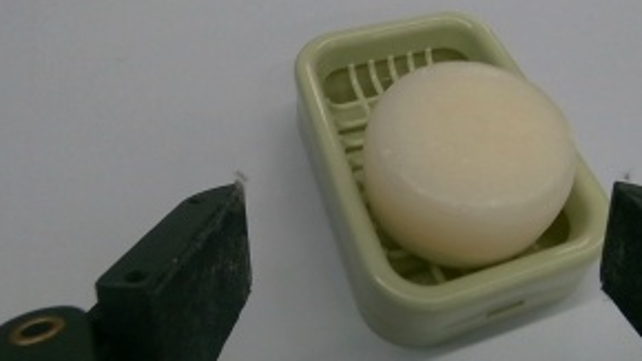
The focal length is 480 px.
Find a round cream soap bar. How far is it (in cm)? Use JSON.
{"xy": [468, 147], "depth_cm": 15.2}
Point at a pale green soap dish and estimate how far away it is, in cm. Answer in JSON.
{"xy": [423, 300], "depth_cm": 13.6}
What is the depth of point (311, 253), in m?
0.177
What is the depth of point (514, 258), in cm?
15.6
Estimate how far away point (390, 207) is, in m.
0.150
